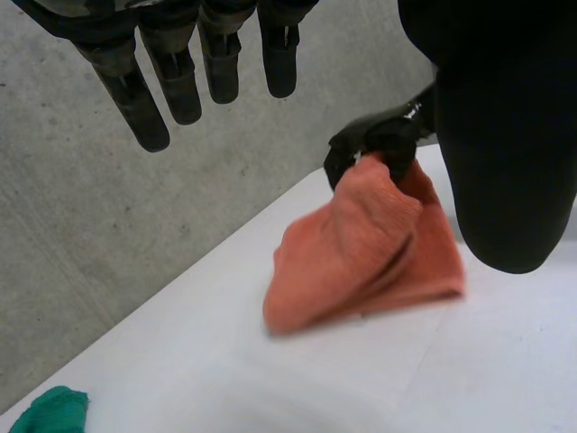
**whats closer to the camera the surface at 516,349 or the green cloth located at 50,411**
the surface at 516,349

**whats closer to the camera the surface at 547,356 or the surface at 243,141**
the surface at 547,356

**whats closer to the camera the surface at 283,207 or the surface at 187,399**
the surface at 187,399

**whats closer to the camera the surface at 83,398 or the surface at 230,399**
the surface at 230,399

**Please estimate how far the surface at 283,207 lies from the green cloth located at 50,411. I need it in m.**
0.558 metres

**Please estimate how far the surface at 243,141 lies from the surface at 547,356. I need it in m.**
0.730 metres

